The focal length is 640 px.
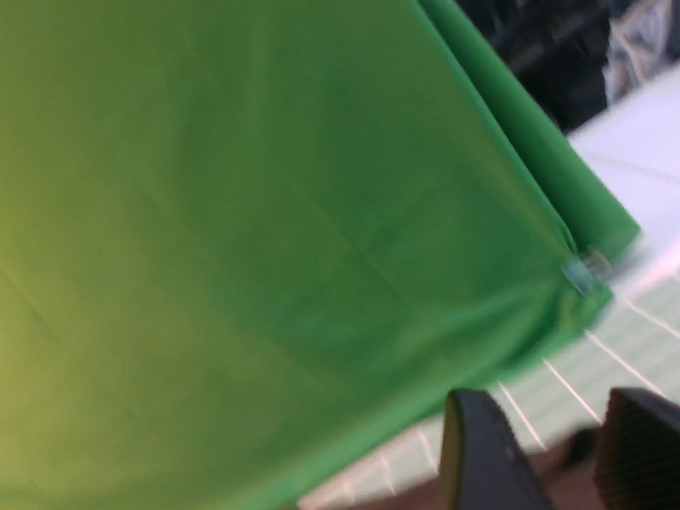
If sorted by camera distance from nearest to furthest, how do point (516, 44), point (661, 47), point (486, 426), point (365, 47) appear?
point (486, 426) < point (365, 47) < point (661, 47) < point (516, 44)

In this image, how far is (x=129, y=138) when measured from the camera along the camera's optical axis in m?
0.63

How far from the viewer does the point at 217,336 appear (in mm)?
670

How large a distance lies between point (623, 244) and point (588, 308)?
0.07 meters

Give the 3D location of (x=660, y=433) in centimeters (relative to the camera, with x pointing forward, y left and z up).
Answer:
(9.3, -4.5, -2.5)

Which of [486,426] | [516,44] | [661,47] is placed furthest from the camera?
[516,44]

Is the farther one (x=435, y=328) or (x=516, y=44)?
(x=516, y=44)

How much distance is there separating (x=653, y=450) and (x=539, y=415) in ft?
1.66

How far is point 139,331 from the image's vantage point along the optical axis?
26.67 inches

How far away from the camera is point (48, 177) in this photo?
0.65 meters

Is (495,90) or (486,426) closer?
(486,426)

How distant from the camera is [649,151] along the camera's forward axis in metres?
0.90

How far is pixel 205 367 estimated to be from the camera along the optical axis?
680mm

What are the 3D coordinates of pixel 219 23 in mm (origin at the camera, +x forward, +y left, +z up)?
(595, 111, 213)

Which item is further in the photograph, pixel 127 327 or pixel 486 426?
pixel 127 327

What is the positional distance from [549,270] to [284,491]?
1.210ft

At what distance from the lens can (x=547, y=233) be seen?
0.61 m

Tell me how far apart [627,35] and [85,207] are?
37.51 inches

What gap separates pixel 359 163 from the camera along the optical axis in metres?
0.62

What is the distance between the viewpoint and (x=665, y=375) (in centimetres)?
50.9

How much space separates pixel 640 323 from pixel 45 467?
2.144 feet

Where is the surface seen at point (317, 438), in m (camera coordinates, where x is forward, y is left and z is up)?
(0.691, 0.024, -0.199)

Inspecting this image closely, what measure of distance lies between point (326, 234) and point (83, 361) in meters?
0.30
